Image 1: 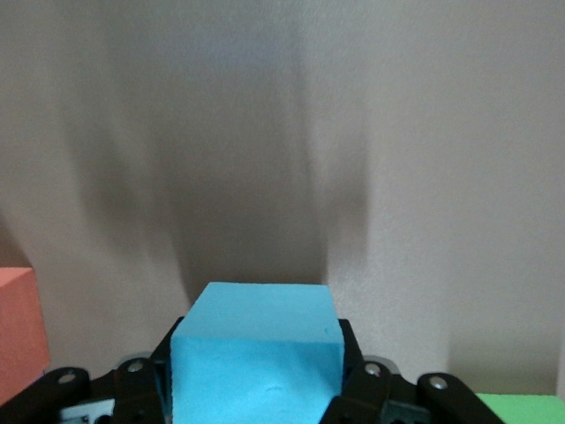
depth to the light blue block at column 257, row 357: 0.118 m.
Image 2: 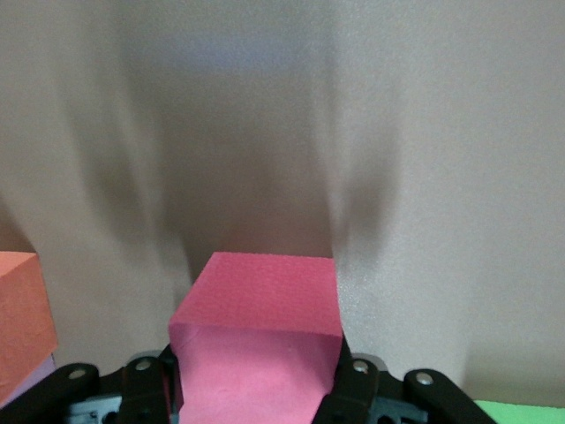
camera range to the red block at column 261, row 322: 0.115 m.
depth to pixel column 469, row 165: 0.151 m.
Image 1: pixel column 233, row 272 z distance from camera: 0.184 m.
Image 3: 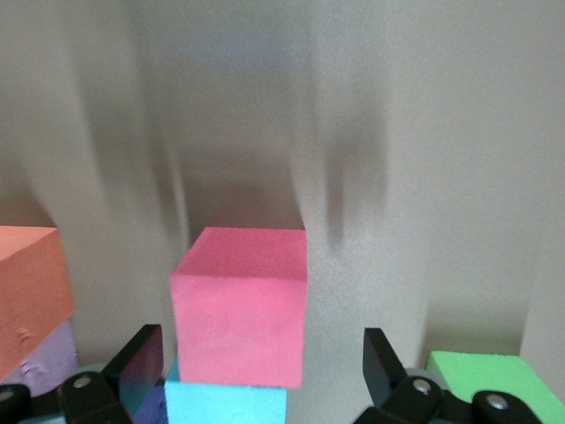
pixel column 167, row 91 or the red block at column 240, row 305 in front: The red block at column 240, row 305.
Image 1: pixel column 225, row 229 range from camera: 0.179 m.
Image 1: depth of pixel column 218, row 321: 0.130 m.
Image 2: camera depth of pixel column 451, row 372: 0.188 m.
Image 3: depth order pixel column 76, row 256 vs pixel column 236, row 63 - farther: Pixel column 76, row 256.
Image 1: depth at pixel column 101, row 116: 0.166 m.
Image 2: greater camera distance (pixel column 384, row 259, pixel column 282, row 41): Pixel column 384, row 259.
